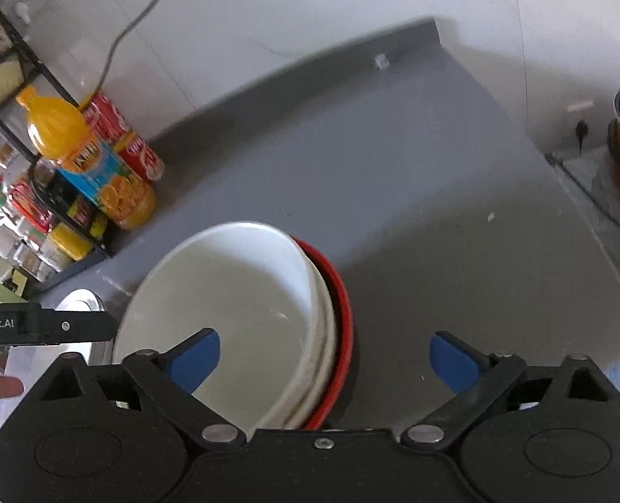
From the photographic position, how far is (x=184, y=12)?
408 millimetres

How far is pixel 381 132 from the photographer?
39.1 centimetres

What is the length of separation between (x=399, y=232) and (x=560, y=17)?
0.549m

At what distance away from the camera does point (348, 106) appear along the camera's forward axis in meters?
0.450

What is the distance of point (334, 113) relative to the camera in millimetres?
453

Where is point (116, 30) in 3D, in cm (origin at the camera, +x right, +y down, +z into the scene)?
(-31.2, -34.8, 40.8)

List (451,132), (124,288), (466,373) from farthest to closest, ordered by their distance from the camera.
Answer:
(124,288), (451,132), (466,373)

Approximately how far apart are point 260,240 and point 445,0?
49.1cm

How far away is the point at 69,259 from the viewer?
552 millimetres

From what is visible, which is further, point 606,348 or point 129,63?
point 129,63

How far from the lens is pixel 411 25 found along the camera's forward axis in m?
0.434

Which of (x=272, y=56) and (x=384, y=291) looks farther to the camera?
(x=272, y=56)

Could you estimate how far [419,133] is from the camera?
1.198 ft

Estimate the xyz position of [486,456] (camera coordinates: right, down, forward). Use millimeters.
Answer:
(30, 36, 48)

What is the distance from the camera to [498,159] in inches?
11.87

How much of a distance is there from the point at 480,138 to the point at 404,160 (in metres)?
0.088

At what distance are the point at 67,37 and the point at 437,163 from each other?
60.3 centimetres

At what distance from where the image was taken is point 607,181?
0.453 meters

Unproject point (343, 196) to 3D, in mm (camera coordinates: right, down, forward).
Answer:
(35, -57, 358)

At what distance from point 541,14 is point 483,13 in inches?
4.88

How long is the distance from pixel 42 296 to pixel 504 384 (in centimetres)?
81.0

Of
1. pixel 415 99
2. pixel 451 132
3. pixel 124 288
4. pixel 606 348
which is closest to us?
pixel 606 348

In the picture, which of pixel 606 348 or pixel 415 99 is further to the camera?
pixel 415 99
